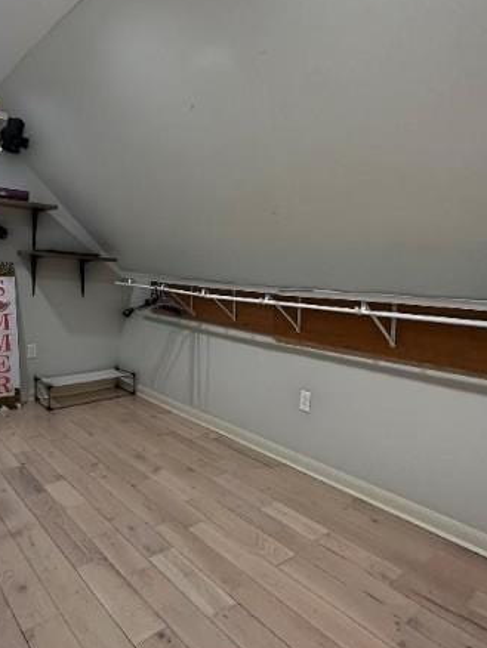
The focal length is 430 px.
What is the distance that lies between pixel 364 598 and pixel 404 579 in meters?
0.21

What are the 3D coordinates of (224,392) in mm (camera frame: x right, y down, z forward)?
(-138, 481, 3079)

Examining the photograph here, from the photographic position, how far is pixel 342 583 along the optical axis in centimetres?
165

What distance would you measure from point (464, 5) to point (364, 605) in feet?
6.07

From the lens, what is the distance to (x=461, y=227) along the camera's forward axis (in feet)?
5.16

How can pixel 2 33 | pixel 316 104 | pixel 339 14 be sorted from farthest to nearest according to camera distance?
pixel 2 33
pixel 316 104
pixel 339 14

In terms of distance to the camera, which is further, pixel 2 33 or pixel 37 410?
pixel 37 410

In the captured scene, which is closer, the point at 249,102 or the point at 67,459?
the point at 249,102

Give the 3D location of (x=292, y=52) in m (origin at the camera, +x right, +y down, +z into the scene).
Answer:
(0.16, -0.88, 1.36)

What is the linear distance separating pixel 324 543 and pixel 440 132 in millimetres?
1646

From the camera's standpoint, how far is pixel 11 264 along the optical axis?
11.1 feet

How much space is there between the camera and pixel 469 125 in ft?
4.14

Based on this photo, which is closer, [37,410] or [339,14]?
[339,14]

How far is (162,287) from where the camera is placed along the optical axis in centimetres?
335

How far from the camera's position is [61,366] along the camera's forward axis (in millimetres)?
3777

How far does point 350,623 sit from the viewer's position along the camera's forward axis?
4.83 feet

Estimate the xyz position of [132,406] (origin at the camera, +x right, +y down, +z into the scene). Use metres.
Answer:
(-0.92, 0.67, 3.57)

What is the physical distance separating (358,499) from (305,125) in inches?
70.7

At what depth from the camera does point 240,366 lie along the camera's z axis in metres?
2.97

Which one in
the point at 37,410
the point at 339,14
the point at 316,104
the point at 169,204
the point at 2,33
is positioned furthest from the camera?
the point at 37,410

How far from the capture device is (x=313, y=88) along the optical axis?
1.42 m

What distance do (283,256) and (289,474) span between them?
123 cm

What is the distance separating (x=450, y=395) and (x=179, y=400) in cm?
209
